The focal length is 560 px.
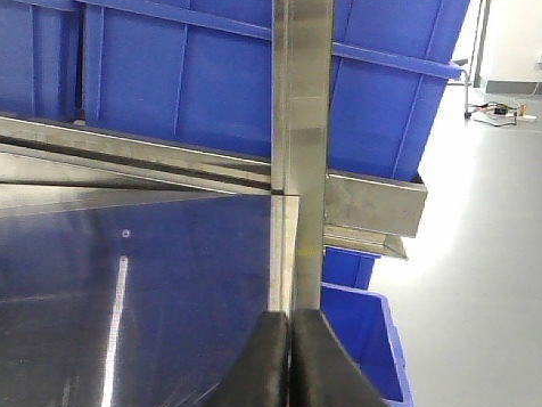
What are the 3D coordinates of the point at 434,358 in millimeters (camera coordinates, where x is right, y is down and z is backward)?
(490, 467, -1682)

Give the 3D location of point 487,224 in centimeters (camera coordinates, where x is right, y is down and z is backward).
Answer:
(100.5, 9.5, -259.9)

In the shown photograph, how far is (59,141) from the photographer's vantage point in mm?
719

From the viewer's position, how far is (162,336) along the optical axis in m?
0.40

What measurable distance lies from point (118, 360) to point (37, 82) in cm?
48.8

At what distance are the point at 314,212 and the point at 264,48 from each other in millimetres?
211

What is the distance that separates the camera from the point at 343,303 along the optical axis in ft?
4.13

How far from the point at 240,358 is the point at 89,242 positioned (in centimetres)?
48.0

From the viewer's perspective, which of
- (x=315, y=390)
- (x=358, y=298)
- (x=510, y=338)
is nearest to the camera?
(x=315, y=390)

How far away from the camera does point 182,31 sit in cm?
69.7

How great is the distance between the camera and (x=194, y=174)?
0.72 metres

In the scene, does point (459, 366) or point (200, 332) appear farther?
point (459, 366)

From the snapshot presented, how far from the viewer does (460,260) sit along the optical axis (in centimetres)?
225.6

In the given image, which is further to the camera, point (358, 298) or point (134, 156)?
point (358, 298)

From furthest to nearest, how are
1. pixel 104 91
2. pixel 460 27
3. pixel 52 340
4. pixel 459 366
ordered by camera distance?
pixel 459 366, pixel 104 91, pixel 460 27, pixel 52 340

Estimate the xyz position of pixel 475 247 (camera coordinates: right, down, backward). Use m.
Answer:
(0.862, 0.188, -2.364)

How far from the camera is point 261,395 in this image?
8.2 centimetres

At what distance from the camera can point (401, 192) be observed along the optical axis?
0.72m

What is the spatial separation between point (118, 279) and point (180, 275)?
50mm

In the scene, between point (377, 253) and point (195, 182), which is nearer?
point (195, 182)

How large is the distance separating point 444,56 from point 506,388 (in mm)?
1200

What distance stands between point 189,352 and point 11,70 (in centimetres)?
51.9

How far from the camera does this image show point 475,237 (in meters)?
2.46
